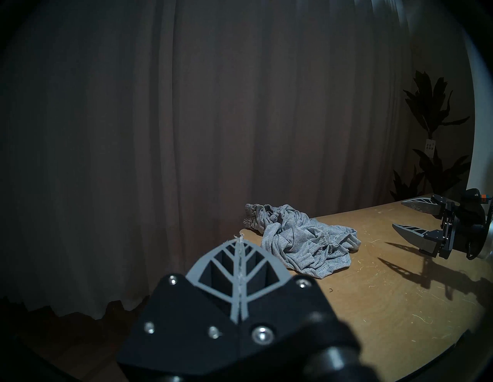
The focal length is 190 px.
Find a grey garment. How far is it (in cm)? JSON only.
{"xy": [314, 248], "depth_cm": 31.9}
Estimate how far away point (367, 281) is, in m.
0.280
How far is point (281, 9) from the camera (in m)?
0.830
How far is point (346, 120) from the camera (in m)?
1.078
